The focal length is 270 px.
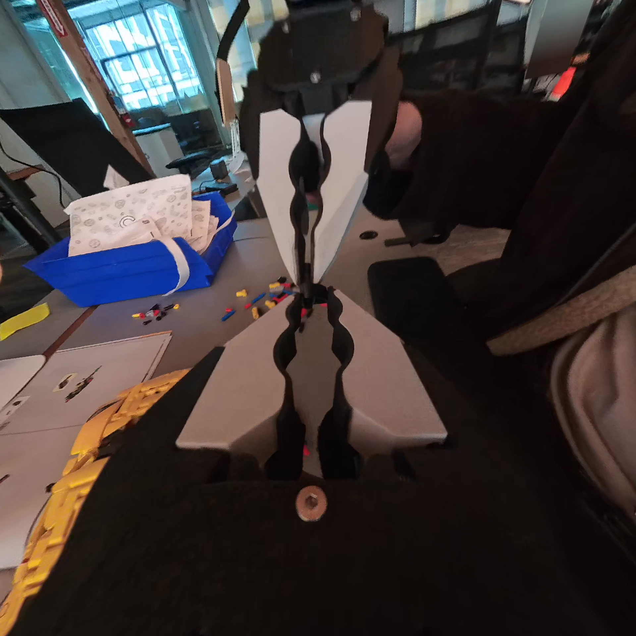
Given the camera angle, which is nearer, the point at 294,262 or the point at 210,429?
the point at 210,429

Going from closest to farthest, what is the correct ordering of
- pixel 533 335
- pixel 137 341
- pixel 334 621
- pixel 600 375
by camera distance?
pixel 334 621 < pixel 600 375 < pixel 533 335 < pixel 137 341

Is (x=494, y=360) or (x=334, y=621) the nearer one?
(x=334, y=621)

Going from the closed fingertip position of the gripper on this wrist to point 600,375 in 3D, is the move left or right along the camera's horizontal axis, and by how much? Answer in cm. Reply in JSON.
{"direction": "right", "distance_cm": 23.8}

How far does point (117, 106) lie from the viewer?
129.30 inches

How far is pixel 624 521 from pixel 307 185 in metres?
0.306

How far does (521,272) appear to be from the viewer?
258 millimetres

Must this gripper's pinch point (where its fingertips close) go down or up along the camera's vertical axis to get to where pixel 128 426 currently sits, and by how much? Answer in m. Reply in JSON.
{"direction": "down", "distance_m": 0.113}

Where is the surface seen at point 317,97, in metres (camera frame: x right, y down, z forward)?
(0.000, -0.128, 0.155)

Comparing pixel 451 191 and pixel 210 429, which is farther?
pixel 451 191

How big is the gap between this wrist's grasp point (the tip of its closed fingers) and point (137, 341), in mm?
367

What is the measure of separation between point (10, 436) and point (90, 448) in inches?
6.67

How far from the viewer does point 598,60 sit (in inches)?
7.41

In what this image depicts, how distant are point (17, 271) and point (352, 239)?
3741mm

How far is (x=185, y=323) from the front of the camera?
410 mm

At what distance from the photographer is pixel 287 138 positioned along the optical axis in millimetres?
149

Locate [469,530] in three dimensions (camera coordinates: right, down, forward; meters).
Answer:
(0.026, 0.037, 0.047)

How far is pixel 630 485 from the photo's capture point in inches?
7.14

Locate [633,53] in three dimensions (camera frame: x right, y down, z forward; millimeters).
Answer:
(196, -164, 166)

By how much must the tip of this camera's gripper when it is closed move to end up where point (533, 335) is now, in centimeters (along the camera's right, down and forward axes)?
(20.7, 3.1, 10.4)

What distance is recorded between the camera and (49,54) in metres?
3.917

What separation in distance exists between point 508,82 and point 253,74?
10.853 feet

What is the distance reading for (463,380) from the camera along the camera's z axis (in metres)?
0.238

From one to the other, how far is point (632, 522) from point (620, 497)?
14mm

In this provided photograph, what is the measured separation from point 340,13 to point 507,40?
312.6 centimetres

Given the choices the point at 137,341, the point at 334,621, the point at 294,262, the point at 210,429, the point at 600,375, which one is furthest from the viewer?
the point at 137,341

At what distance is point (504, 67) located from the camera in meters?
2.220
